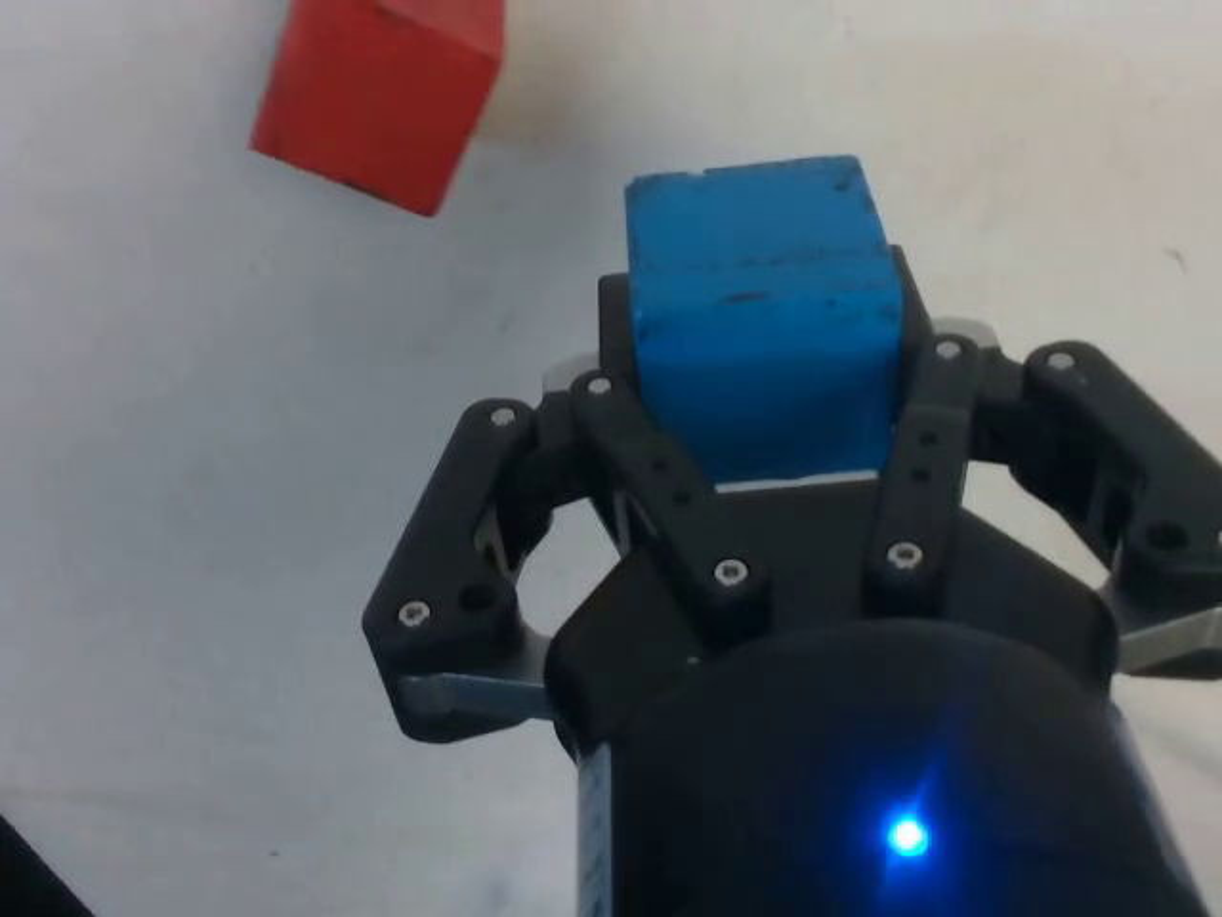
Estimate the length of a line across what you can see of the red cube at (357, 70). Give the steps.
Physical size ~ 4.8 cm
Opposite edges: (280, 42), (479, 114)
Apparent size = sqrt((479 - 280)**2 + (114 - 42)**2) = 212 px
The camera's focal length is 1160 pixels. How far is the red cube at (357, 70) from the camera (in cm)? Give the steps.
Distance from the camera = focal length * physical size / apparent size = 1160 * 4.8 / 212 = 26.3 cm
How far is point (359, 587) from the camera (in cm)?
48.8
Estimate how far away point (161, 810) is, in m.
0.600
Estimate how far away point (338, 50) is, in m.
0.273
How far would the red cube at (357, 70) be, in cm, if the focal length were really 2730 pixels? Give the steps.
Distance from the camera = focal length * physical size / apparent size = 2730 * 4.8 / 212 = 61.8 cm
